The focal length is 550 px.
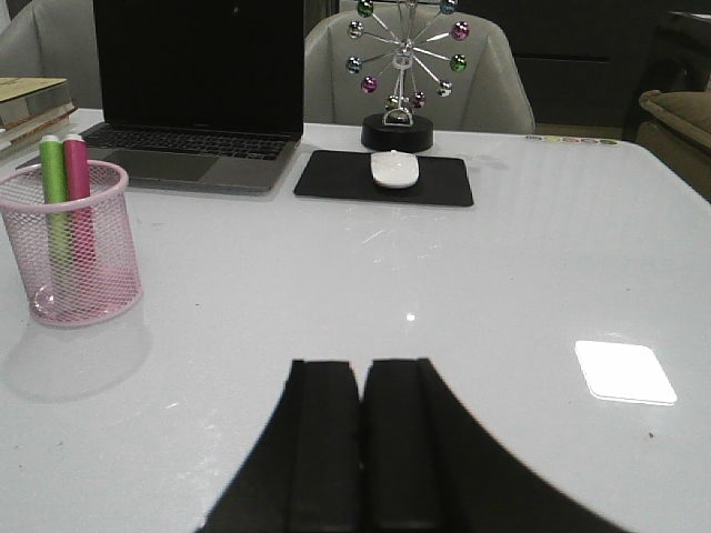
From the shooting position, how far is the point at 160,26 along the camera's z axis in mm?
768

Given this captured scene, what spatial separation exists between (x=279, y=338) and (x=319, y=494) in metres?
0.329

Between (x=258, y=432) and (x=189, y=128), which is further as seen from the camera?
(x=189, y=128)

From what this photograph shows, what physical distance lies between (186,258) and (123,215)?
0.100m

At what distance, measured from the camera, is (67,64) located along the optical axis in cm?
115.0

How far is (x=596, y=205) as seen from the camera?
62.9 centimetres

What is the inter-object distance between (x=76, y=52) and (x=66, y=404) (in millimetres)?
1036

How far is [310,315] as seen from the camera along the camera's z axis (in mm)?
425

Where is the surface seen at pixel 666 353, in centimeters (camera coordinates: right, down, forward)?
(22.7, 7.2, 39.9)

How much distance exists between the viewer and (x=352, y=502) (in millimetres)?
76

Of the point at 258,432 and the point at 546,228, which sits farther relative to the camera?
the point at 546,228

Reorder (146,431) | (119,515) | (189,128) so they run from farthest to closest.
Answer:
(189,128) → (146,431) → (119,515)

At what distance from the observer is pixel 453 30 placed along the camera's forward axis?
0.725m

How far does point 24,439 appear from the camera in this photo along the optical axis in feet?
1.034

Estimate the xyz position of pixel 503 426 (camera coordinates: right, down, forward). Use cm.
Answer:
(9.2, 10.5, 33.4)

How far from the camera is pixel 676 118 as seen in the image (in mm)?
1431

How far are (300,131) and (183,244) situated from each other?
1.109 ft

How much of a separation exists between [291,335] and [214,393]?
74 mm

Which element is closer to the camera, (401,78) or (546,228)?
(546,228)

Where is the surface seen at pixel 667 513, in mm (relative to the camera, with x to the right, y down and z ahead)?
(163, 135, 285)

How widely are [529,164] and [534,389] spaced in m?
0.450

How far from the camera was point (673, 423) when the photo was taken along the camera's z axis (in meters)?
0.341

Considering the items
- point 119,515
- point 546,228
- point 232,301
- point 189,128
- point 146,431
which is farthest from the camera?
point 189,128
